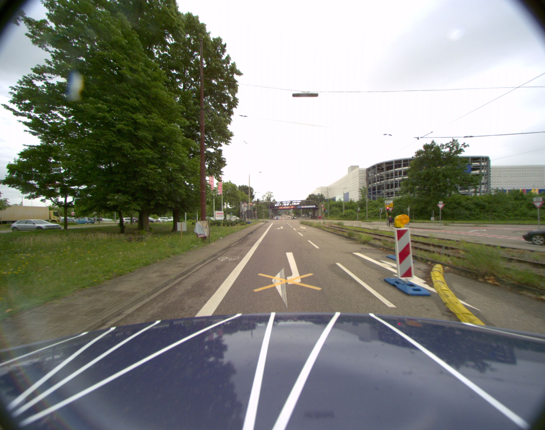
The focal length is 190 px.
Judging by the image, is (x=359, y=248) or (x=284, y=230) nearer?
(x=359, y=248)

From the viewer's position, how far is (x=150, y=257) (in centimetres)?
670

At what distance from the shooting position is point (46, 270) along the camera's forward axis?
516cm

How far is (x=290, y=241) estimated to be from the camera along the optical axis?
12.2 m

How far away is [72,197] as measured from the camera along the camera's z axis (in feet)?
68.8

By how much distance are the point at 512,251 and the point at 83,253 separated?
17737 millimetres

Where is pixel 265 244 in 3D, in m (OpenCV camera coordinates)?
(-0.52, 1.64, 11.56)

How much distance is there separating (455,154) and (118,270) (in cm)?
7013

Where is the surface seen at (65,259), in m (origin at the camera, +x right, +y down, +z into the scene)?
(-6.34, 1.28, 5.83)

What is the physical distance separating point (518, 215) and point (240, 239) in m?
65.4

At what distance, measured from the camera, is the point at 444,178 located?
47484 millimetres

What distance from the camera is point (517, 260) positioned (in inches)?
284

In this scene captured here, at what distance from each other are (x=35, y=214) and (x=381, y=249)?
53294 mm

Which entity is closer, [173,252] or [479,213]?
[173,252]

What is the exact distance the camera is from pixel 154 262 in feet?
20.7

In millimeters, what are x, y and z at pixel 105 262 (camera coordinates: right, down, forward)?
(-5251, 1433, 5979)

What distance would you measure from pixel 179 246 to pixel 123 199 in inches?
234

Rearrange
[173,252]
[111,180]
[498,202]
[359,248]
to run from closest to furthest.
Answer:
1. [173,252]
2. [359,248]
3. [111,180]
4. [498,202]

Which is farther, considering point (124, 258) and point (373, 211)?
point (373, 211)

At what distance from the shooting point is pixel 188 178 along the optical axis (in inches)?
566

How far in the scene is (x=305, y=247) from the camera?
10.1m

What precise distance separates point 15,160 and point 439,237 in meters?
39.6

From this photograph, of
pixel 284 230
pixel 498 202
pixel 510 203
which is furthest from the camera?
pixel 510 203
